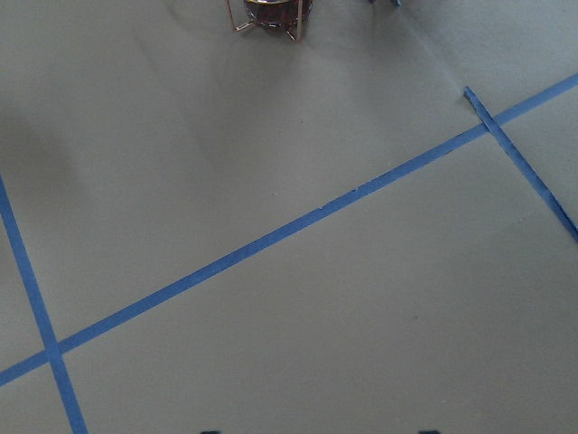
From the lens, point [107, 35] is about 407 mm away.
The depth at point [96, 59] is 399 mm.
Along the camera's viewing axis, point [128, 107] is 383 mm out.
Point [204, 162] and point [96, 59] are 155 mm apart.
The 3D distance between point [128, 107] and point [116, 67] comes to 46 mm.
The distance from point [238, 85] to point [107, 35] is 143 mm.
Point [573, 327] is at a depth of 314 mm.
The depth at point [238, 85] is 386 mm.
